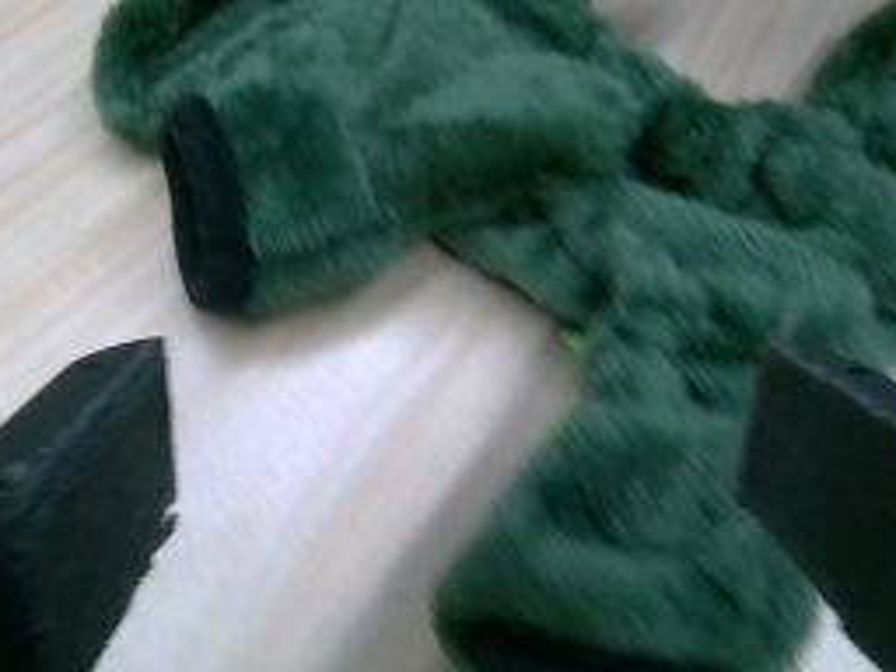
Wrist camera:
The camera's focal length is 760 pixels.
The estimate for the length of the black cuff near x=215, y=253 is 48 mm.
